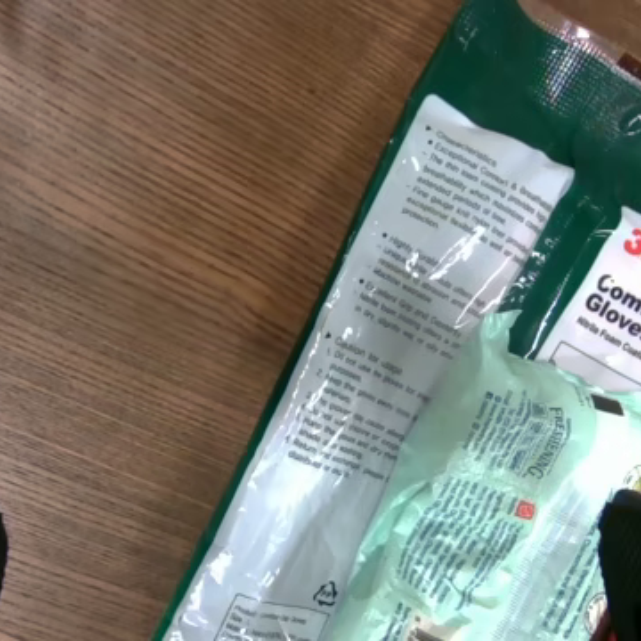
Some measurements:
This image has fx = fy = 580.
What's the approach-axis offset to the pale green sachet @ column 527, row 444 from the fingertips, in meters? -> about 0.05 meters
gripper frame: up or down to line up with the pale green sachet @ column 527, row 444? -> down
